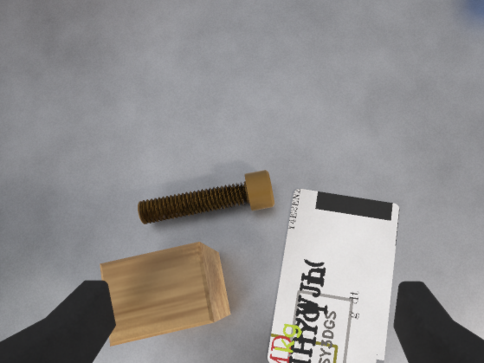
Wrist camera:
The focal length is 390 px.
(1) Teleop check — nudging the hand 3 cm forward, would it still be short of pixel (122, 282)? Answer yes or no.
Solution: no
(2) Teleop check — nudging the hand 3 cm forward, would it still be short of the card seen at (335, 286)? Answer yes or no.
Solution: yes
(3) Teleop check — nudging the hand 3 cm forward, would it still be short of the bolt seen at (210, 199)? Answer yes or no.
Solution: yes
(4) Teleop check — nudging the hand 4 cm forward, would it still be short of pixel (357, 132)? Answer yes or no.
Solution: yes
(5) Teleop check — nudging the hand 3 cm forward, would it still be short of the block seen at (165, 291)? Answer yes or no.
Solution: no
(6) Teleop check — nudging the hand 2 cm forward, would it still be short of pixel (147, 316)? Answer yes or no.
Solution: no
